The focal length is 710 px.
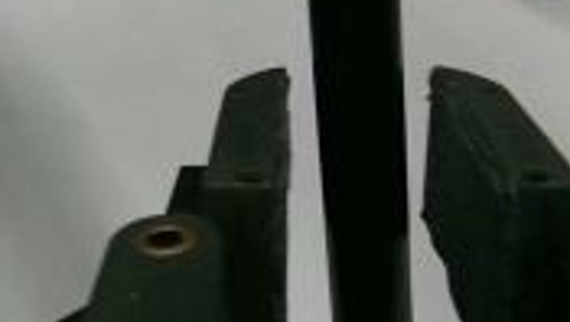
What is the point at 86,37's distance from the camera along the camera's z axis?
278 millimetres

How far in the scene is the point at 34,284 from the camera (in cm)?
20.8

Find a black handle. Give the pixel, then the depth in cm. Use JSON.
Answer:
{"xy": [350, 21], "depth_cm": 7.9}

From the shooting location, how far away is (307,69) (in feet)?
0.88

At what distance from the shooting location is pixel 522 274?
68mm

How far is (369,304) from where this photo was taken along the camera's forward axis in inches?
3.68

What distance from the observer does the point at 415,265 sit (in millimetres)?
214

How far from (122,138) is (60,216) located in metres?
0.04

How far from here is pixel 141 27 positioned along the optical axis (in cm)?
28.1

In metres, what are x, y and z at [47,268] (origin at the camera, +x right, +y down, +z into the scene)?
(-0.069, 0.031, 0.212)

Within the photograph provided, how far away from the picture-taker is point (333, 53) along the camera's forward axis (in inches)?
3.18

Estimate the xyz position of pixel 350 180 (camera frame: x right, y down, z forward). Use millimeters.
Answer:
(8, 2, 85)
